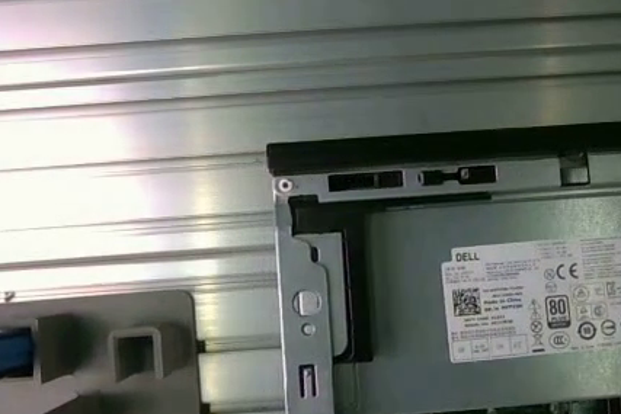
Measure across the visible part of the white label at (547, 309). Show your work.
Physical span ≈ 4.2 cm
Endpoints: (541, 241), (552, 352)
Span in the image = √((552 − 541)² + (352 − 241)²) = 112 px
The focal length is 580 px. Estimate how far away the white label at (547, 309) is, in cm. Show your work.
Distance from the camera = focal length × physical span / span in the image = 580 × 4.2 / 112 = 21.8 cm
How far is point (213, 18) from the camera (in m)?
0.381
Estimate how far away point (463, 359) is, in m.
0.213
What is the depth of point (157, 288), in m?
0.371
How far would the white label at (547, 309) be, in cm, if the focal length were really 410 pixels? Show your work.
Distance from the camera = focal length × physical span / span in the image = 410 × 4.2 / 112 = 15.4 cm
